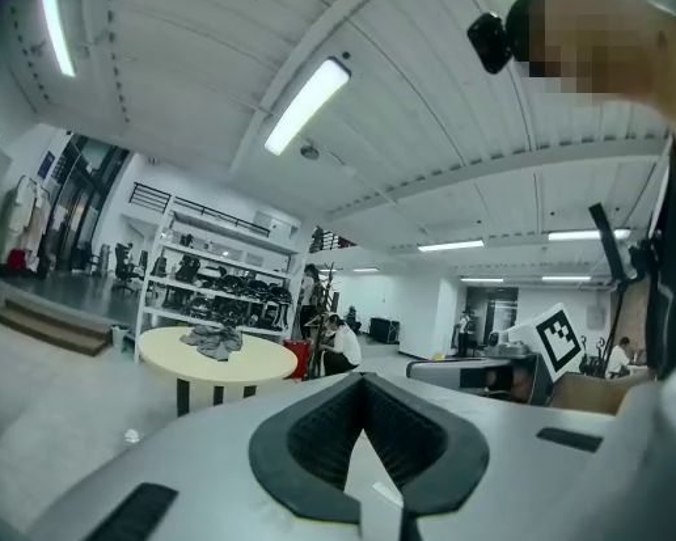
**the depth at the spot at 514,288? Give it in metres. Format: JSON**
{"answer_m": 4.62}

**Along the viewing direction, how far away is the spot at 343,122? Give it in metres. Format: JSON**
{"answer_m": 1.72}

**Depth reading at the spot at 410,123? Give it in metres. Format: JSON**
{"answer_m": 1.53}

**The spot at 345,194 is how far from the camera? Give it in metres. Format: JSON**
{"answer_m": 3.04}

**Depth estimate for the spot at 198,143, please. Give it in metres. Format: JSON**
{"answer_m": 2.24}

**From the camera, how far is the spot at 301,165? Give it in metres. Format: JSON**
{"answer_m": 2.54}

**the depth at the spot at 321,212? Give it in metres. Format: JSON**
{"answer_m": 3.74}

